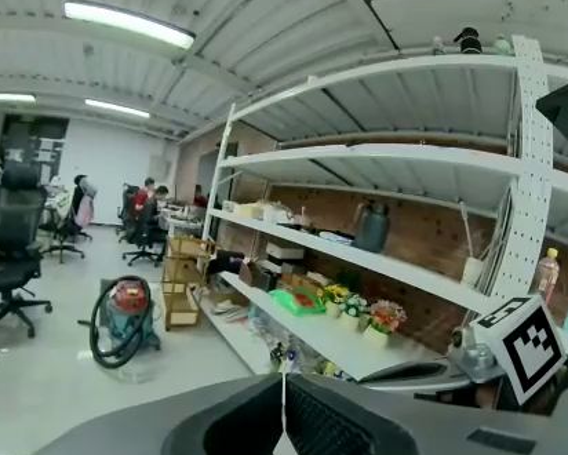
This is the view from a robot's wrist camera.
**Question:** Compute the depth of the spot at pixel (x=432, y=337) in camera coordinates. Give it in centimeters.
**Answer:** It's 98.5 centimeters away.

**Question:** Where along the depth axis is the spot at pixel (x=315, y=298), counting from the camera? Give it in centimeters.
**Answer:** 120.8 centimeters or so.

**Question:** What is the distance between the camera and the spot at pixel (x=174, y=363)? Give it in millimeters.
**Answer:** The depth is 1128 millimeters.

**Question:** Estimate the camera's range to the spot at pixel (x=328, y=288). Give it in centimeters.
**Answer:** About 118.0 centimeters from the camera.

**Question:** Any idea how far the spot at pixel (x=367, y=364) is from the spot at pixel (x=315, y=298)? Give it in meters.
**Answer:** 0.538 meters or so.

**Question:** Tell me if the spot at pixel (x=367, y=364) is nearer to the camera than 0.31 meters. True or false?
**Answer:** false

